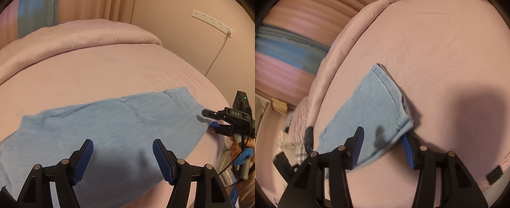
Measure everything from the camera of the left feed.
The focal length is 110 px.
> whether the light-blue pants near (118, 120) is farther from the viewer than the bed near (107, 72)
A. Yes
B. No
B. No
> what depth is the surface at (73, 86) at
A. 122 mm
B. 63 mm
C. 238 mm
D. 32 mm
C. 238 mm
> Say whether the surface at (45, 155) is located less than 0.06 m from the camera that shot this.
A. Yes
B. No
B. No
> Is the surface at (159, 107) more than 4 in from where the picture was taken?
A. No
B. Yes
B. Yes
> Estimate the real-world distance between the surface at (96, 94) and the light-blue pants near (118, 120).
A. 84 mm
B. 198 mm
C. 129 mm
A. 84 mm
